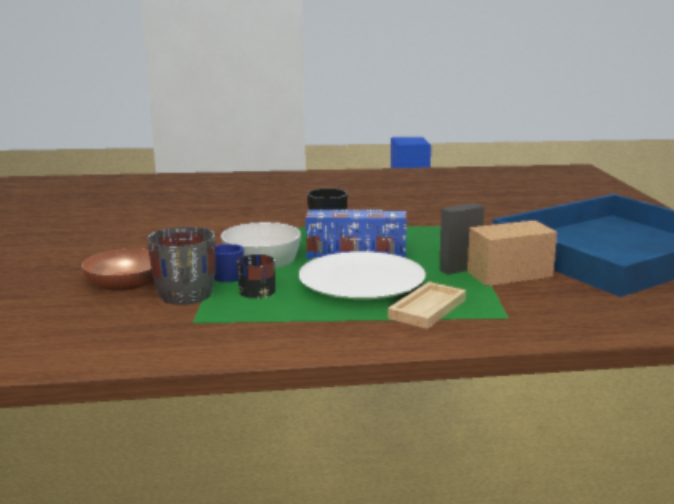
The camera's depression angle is 19°.
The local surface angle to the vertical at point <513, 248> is 0°.
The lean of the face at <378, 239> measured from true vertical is 0°.
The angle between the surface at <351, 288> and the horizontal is 6°.
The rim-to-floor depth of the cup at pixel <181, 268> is 3.2 inches.
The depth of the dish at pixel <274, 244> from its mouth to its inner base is 1.4 inches.
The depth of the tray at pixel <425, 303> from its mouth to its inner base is 0.3 inches.
